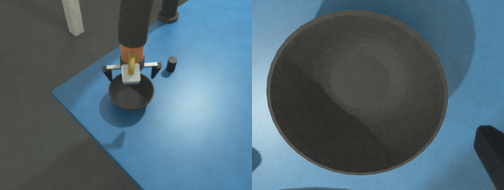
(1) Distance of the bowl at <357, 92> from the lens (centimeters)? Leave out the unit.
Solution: 25.9
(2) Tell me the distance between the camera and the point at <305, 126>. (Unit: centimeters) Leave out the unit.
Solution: 24.4
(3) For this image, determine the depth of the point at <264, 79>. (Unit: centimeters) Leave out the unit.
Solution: 25.6
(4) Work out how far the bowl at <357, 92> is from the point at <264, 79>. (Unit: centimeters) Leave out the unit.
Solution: 9.4
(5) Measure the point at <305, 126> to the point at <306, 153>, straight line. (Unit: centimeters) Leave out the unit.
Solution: 2.7
